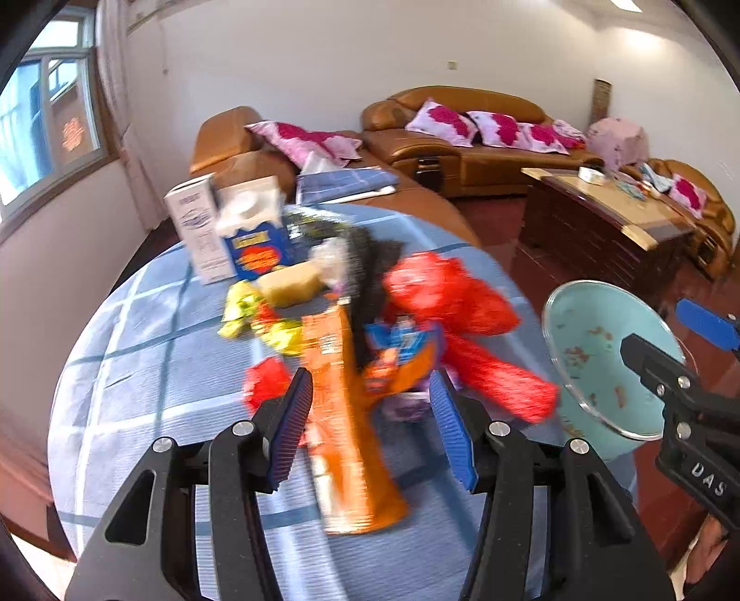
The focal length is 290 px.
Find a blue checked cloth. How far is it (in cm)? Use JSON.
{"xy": [138, 351], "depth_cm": 24.0}
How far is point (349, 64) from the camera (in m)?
1.75
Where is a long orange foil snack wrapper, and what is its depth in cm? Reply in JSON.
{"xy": [344, 416], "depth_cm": 14.1}
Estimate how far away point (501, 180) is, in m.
1.75
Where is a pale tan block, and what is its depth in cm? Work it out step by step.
Location: (287, 282)
Edge pixels: (285, 267), (295, 304)
Span in pixels = √((295 - 285)² + (304 - 267)²) = 38 px
Physical span ≈ 3.8 cm
Distance = focal length × physical span / span in pixels = 290 × 3.8 / 38 = 29.0 cm
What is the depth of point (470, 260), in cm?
30.0
